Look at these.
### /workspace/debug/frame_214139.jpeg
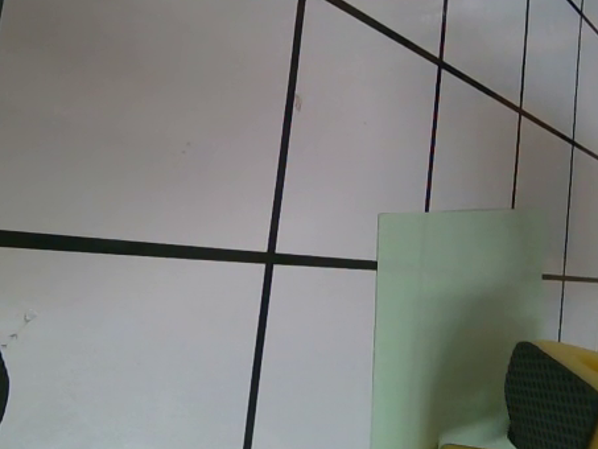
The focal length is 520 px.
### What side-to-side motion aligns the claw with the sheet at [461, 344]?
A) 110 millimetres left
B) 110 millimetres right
B

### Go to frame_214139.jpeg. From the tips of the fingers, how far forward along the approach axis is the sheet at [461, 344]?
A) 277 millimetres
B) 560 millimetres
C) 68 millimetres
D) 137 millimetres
D

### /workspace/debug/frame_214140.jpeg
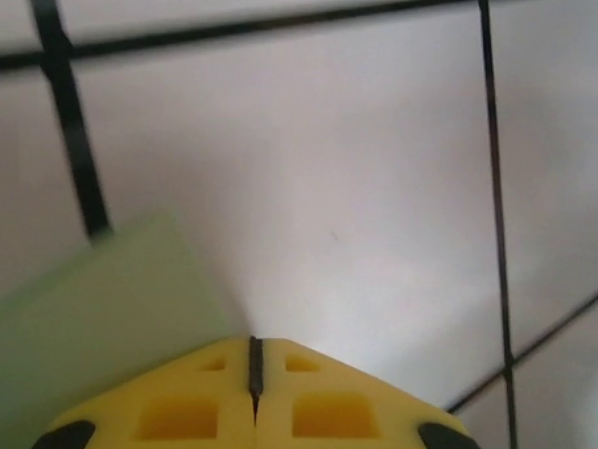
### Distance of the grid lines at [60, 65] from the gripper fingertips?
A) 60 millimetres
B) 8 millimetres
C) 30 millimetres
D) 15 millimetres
A

